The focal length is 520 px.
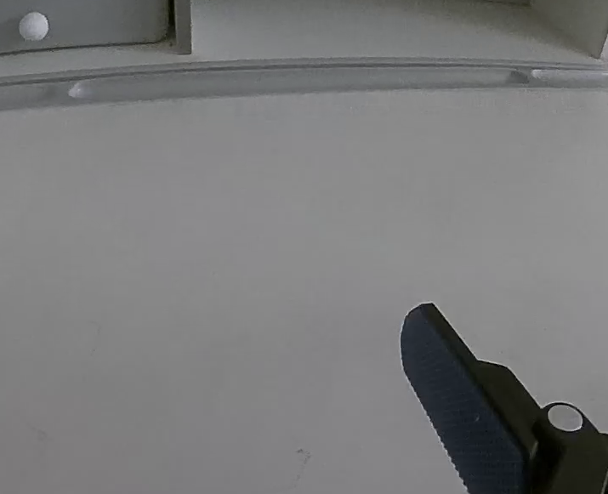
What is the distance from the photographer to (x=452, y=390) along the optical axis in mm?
96

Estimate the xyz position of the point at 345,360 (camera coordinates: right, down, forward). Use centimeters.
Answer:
(2.1, 5.5, 25.0)

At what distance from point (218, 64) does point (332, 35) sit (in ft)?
0.42

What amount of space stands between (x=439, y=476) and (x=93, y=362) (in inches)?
6.57

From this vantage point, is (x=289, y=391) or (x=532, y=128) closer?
(x=289, y=391)

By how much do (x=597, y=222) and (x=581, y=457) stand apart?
0.33m

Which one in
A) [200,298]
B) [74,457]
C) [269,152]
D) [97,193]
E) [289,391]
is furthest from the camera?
[269,152]

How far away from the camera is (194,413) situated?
0.22 metres

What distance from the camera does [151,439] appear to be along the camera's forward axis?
209mm

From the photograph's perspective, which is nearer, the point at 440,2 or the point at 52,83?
the point at 52,83

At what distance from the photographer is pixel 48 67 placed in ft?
1.24

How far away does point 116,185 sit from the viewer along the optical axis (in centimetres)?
30.5

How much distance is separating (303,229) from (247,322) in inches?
2.79

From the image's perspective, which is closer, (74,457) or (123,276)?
(74,457)

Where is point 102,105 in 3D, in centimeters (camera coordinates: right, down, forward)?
(-14.8, -10.4, 35.7)

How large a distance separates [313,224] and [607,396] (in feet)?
0.67

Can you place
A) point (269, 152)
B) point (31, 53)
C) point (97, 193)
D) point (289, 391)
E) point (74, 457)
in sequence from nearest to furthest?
point (74, 457) < point (289, 391) < point (97, 193) < point (269, 152) < point (31, 53)

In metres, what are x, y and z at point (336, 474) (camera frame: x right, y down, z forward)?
(0.018, 0.098, 0.211)

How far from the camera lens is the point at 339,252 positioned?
295 mm

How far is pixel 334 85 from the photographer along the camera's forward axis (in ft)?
1.36

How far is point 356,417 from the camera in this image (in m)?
0.23

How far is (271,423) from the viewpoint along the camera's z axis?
0.22 meters

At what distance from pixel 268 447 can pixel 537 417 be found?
6.17 inches
